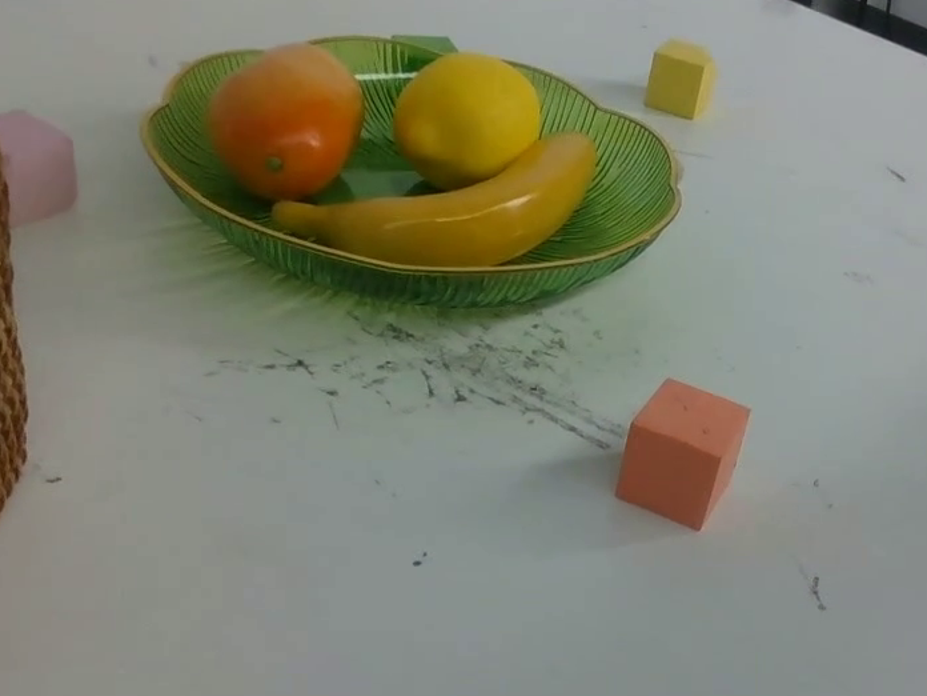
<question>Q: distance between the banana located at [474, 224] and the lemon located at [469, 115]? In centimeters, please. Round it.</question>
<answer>Roughly 7 cm.</answer>
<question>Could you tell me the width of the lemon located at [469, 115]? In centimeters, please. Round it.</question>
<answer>Roughly 7 cm.</answer>
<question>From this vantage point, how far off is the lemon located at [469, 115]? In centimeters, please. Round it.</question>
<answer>Roughly 57 cm.</answer>
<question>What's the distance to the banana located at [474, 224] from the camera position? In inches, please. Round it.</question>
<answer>Roughly 21 in.</answer>
